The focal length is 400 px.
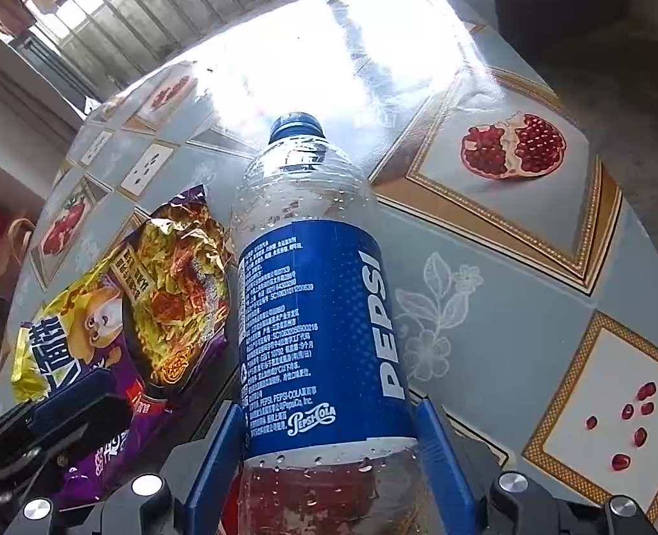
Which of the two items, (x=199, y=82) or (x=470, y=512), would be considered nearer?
(x=470, y=512)

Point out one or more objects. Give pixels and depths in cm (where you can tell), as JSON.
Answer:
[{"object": "desk", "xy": [511, 286], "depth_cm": 14.9}, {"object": "empty clear plastic Pepsi bottle", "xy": [319, 350]}]

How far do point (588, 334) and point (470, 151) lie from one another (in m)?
0.11

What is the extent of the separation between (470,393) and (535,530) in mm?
82

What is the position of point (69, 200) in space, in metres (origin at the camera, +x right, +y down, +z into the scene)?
(-0.315, -0.090, 0.403)

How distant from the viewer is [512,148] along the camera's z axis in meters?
0.18

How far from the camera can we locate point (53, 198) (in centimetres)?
43.7

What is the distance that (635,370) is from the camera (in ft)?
0.37

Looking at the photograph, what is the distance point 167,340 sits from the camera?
0.19m

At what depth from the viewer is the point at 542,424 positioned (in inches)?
4.67

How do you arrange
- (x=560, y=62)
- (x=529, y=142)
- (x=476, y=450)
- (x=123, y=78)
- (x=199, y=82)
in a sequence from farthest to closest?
(x=123, y=78), (x=560, y=62), (x=199, y=82), (x=529, y=142), (x=476, y=450)

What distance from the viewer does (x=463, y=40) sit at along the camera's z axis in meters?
0.24

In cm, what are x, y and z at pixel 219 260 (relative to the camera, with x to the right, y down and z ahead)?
(-5.9, -0.5, 20.9)

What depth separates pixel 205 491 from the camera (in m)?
0.08

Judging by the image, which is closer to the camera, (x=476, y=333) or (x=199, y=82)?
(x=476, y=333)

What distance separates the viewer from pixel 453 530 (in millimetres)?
70

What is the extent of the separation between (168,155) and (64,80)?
1.64 m

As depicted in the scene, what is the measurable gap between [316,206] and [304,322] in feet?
0.16
